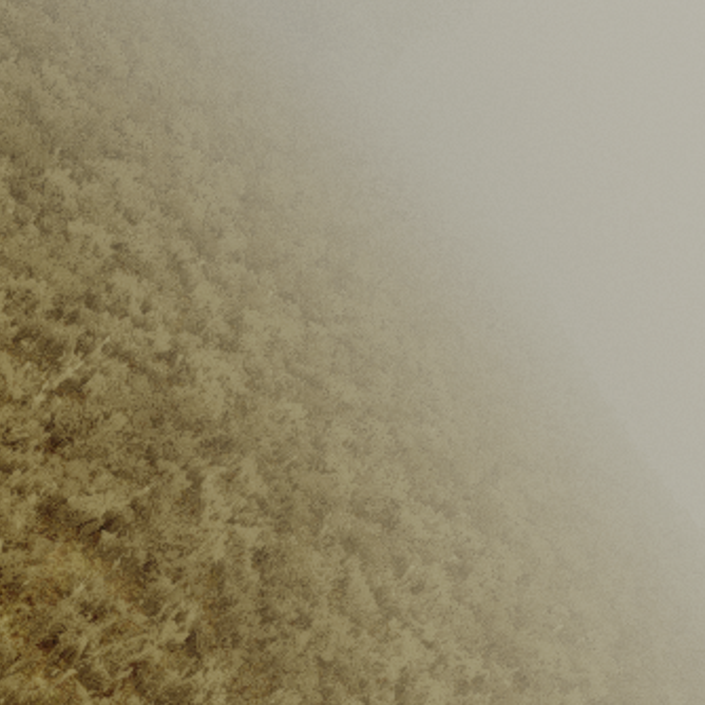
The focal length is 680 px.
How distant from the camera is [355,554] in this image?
7735 mm

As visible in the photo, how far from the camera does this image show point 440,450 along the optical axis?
38.8 feet

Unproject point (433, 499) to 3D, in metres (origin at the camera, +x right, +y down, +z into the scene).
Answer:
(1.39, 2.52, 11.12)

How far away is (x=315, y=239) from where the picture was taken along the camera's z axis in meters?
15.7

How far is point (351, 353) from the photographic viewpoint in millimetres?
13092

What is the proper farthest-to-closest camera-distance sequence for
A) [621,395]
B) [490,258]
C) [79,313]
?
[621,395] → [490,258] → [79,313]

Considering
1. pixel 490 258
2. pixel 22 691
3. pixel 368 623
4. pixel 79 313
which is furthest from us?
pixel 490 258

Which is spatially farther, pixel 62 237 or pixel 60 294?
pixel 62 237

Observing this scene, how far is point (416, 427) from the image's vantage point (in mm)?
12140

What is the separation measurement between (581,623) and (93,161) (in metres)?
11.2

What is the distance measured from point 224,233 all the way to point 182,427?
565cm

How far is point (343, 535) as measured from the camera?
7.96 meters

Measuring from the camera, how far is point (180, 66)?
1736 centimetres

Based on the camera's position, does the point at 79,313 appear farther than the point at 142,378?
Yes

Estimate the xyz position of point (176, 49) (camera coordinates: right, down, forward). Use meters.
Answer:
(-4.27, -7.27, 17.75)

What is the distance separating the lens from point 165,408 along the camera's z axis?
685cm

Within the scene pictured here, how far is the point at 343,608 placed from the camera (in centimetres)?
713

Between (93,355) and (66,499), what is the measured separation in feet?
6.14

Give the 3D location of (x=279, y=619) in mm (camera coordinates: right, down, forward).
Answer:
(-692, 2587, 6255)

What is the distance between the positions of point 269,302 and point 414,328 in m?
7.97

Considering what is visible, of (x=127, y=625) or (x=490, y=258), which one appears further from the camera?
(x=490, y=258)
